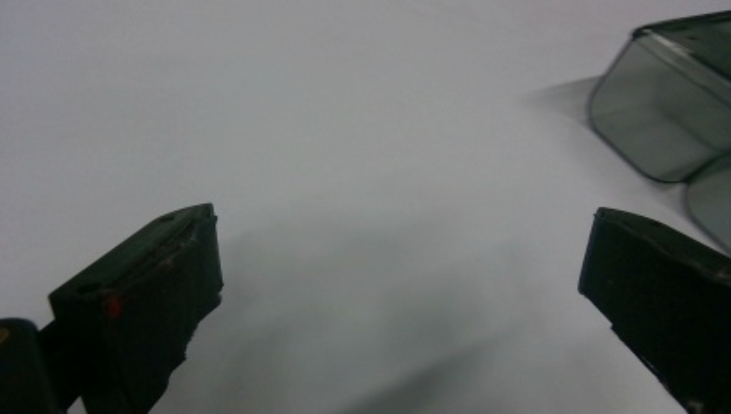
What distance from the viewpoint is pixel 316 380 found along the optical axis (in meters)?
0.11

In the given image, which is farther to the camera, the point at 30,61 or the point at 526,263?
the point at 30,61

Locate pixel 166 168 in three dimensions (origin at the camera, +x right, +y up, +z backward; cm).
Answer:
(-7.6, 1.5, -14.3)

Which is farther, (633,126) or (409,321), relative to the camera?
(633,126)

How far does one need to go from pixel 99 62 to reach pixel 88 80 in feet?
0.04

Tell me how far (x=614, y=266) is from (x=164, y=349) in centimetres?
9.3

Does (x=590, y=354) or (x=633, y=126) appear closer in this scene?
(x=590, y=354)

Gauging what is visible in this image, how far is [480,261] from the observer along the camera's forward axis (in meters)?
0.14

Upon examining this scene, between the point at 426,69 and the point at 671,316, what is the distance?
16.9 cm

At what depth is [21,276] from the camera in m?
0.11

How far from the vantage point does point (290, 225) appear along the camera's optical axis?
135 mm

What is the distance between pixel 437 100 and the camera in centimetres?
19.1

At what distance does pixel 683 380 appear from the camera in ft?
0.22

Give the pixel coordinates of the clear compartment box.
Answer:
(669, 107)

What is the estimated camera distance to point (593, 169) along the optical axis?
0.581ft

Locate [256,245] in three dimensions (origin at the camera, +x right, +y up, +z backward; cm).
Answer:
(-3.8, -1.3, -12.9)

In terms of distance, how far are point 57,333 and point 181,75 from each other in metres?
0.15

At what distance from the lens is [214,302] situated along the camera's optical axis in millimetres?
87
